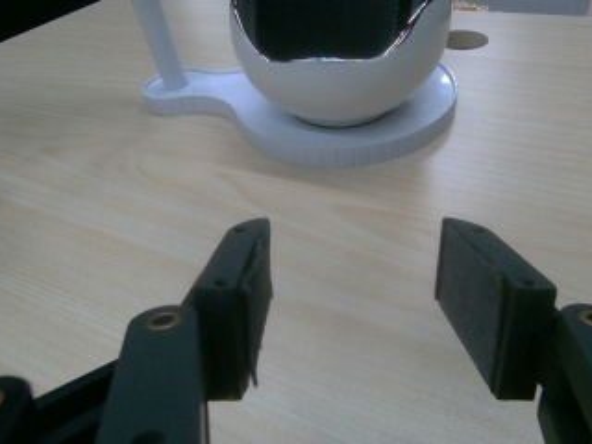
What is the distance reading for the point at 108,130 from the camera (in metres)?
0.341

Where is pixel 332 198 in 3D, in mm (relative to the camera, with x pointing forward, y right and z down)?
(237, 22, -14)

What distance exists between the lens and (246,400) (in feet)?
0.526

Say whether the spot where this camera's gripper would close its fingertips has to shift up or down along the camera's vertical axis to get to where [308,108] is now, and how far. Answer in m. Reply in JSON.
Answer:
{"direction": "up", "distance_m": 0.075}

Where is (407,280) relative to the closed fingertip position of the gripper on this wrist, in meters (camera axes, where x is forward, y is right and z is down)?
(0.076, 0.038, 0.021)

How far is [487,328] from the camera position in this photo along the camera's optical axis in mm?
75

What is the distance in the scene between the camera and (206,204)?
252 millimetres

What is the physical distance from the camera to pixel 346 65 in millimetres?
210

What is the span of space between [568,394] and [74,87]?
47.0 centimetres

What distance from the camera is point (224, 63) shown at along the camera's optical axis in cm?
40.3

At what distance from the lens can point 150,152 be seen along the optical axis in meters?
0.306

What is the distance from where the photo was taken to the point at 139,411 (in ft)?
0.167

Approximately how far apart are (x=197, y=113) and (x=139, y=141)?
0.167 feet

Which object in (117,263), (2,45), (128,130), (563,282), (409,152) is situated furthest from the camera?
(2,45)

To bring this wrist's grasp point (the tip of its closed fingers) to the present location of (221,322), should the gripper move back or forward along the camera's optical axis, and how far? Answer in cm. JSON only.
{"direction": "back", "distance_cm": 3.9}

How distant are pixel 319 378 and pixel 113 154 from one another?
23.9 centimetres

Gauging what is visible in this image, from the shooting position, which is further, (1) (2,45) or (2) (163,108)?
(1) (2,45)

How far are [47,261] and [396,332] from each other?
0.655 feet

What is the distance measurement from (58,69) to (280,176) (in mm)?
352

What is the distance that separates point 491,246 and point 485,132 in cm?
20.7

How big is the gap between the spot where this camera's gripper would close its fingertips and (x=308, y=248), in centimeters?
10.0

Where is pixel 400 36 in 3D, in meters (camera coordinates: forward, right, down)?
(0.202, 0.054, -0.095)

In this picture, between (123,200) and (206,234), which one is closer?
(206,234)

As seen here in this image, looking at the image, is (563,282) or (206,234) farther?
(206,234)

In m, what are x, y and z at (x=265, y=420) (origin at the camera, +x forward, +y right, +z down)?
(0.153, -0.011, 0.076)

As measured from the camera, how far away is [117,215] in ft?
0.846

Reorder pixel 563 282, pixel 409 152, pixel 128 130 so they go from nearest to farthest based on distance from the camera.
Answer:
1. pixel 563 282
2. pixel 409 152
3. pixel 128 130
